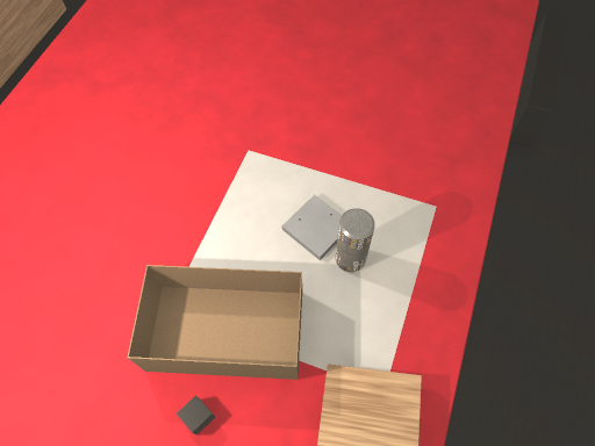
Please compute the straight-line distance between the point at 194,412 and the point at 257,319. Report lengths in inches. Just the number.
6.8

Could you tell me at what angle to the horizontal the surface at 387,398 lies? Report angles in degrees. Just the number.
8

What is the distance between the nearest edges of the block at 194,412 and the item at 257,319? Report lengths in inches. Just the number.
1.4

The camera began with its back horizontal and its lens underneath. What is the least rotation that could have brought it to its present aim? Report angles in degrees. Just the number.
28

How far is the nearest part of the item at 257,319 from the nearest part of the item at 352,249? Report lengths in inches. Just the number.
3.0

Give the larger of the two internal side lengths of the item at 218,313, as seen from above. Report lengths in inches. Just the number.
9.3

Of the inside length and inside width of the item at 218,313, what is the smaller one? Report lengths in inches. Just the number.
5.4

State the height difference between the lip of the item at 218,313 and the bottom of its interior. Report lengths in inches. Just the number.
3.5

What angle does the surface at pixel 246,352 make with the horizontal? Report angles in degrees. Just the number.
0

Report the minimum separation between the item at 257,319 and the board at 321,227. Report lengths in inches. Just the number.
2.6

